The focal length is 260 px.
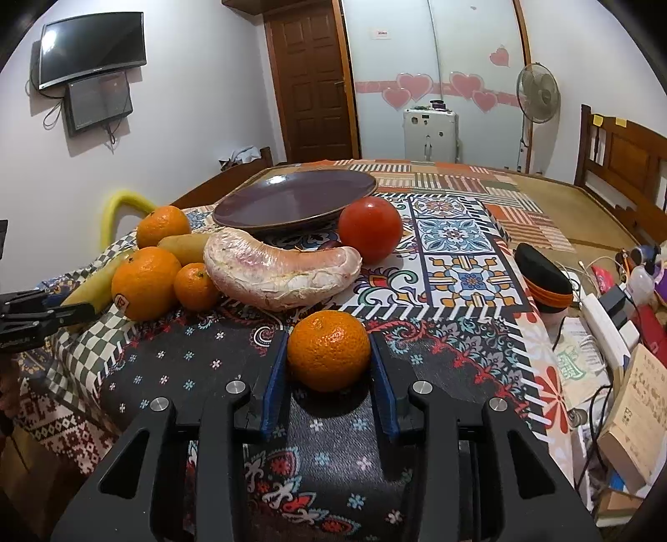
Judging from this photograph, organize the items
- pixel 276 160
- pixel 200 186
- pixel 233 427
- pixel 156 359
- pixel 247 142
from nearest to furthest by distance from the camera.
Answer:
1. pixel 233 427
2. pixel 156 359
3. pixel 200 186
4. pixel 247 142
5. pixel 276 160

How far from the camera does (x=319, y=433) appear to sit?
0.095 m

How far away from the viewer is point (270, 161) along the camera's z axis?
4.626 ft

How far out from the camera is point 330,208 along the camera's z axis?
0.874 ft

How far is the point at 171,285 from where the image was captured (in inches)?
6.30

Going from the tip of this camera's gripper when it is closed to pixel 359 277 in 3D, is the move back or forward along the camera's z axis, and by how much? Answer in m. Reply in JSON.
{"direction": "forward", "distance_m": 0.054}

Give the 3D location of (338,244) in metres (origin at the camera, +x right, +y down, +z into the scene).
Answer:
(0.011, -0.026, 0.210)

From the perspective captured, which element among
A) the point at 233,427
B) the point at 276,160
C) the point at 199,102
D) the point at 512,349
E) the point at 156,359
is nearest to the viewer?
the point at 233,427

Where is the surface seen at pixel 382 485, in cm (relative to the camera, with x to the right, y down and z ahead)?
(2.2, 7.9, 7.2)

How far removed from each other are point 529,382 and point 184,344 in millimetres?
202

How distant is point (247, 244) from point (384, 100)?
2098mm

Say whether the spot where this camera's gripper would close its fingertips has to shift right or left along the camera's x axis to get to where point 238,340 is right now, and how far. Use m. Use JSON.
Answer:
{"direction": "left", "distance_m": 0.053}

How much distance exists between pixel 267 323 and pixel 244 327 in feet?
0.049

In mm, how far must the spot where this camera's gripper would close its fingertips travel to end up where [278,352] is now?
37

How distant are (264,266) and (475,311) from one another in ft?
0.435

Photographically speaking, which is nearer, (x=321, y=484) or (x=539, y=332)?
(x=321, y=484)

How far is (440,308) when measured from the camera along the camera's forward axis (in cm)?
14.7

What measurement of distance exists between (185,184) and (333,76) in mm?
1822

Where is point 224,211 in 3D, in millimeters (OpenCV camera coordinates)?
(-123, -79, 290)

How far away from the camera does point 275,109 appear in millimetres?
2411

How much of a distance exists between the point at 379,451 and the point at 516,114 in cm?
237.4

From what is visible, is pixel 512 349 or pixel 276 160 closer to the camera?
pixel 512 349

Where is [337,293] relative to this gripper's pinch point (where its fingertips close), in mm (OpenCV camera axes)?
(7, -25, 42)

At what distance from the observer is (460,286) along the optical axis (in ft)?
0.523

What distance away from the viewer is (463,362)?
114mm

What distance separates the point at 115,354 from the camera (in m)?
0.138

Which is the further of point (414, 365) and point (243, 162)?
point (243, 162)
